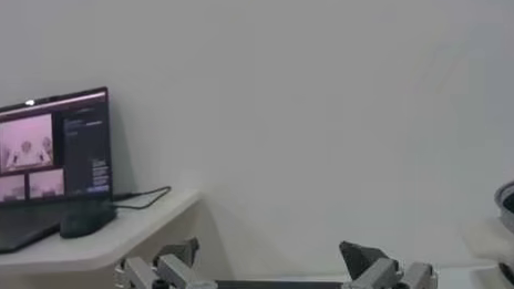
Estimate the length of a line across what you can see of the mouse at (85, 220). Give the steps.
True size ≈ 9.4 cm
Opposite edges: (60, 229), (115, 211)
Size in pixels = √((115 - 60)² + (229 - 211)²) = 58 px
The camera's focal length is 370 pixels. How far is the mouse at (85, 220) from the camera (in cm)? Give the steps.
Depth = focal length · true size / size in pixels = 370 · 9.4 / 58 = 60.0 cm
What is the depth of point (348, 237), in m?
0.735
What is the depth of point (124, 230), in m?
0.568
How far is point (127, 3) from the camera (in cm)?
79.7
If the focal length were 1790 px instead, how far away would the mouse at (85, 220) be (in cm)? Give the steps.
Depth = focal length · true size / size in pixels = 1790 · 9.4 / 58 = 290.1 cm
